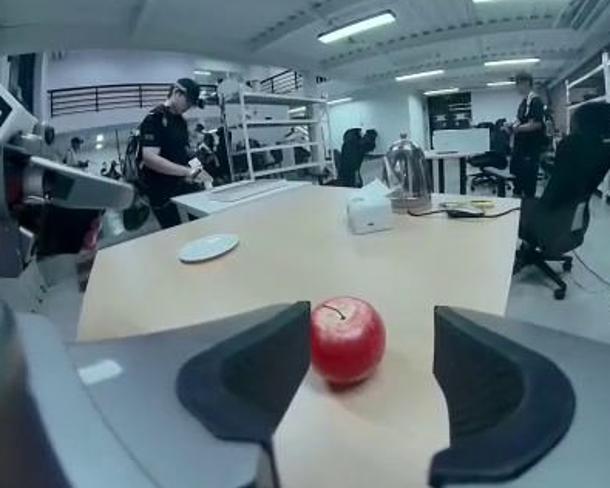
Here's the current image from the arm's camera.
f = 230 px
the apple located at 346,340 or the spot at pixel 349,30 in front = the apple located at 346,340
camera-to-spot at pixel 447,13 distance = 190.1 centimeters
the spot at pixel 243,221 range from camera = 81.5 centimeters
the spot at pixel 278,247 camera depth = 55.9 centimeters
